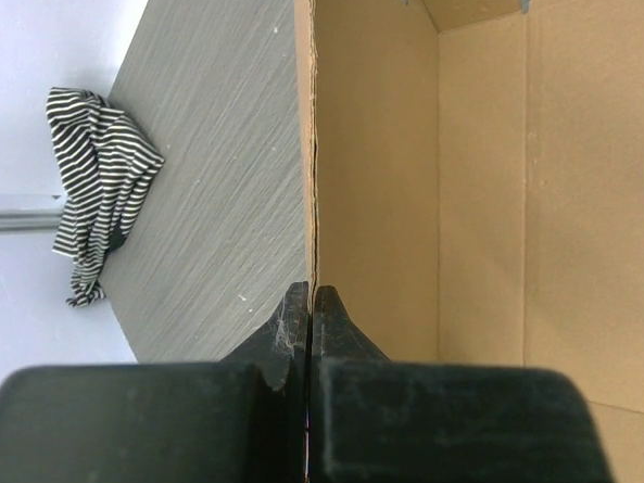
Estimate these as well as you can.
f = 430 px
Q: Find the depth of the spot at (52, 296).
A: That's 64.7 centimetres.
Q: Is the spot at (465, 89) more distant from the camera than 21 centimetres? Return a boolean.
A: true
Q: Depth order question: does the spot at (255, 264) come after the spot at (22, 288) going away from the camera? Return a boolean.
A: false
